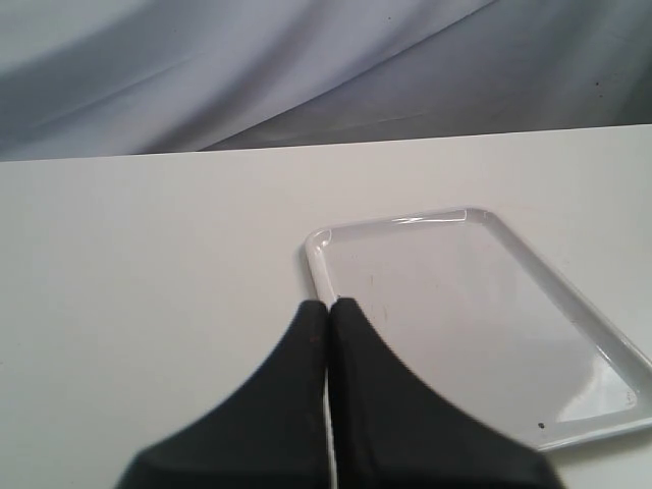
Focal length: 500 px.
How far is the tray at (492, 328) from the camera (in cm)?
39.3
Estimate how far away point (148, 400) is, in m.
0.328
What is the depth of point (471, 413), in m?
0.310
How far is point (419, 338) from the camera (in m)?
0.362
